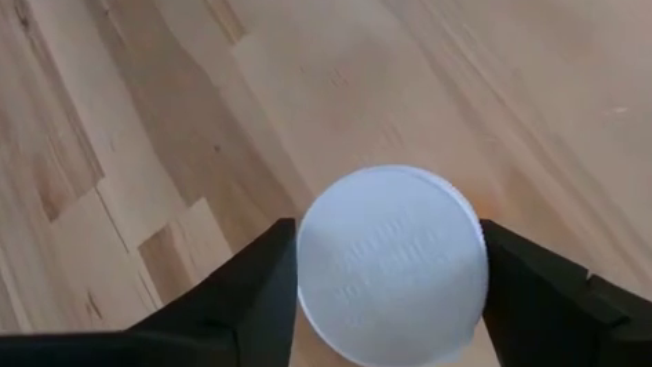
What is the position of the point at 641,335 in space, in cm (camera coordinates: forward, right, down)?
(5.5, 4.0, 1.9)

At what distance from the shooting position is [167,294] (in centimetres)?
20.6

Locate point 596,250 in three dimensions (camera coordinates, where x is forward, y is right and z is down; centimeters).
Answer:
(14.0, 8.7, 2.1)

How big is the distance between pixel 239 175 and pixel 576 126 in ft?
0.43

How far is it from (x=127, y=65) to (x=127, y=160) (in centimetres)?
4.7

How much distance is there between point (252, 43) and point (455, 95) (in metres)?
0.09

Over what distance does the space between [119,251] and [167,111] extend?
0.07 m

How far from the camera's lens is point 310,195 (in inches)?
7.08

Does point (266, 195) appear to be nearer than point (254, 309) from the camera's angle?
No

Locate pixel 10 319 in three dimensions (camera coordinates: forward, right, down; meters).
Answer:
(0.245, -0.166, 0.071)

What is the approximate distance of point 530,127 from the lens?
0.15 metres

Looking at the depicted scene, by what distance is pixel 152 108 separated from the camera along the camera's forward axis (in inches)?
8.38

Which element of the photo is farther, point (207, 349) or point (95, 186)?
point (95, 186)

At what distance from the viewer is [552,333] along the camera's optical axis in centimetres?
7.0

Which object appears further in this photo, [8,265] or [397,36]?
[8,265]

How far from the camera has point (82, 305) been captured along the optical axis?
22.6 centimetres

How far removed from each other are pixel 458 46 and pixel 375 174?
8.5 cm

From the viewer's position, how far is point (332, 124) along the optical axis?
6.97 inches

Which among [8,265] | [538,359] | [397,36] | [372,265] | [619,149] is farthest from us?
[8,265]

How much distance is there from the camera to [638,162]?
0.14 metres

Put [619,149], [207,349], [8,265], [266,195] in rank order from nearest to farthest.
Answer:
[207,349] → [619,149] → [266,195] → [8,265]

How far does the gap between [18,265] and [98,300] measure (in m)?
0.06

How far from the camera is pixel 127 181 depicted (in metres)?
0.22
